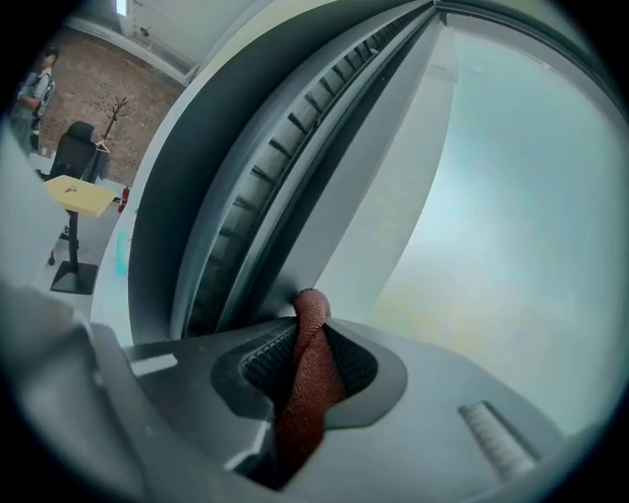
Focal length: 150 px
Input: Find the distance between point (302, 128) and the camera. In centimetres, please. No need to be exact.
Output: around 6 cm
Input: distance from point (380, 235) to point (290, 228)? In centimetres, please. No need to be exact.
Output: around 7 cm
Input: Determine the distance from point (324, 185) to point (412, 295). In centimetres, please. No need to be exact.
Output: around 9 cm
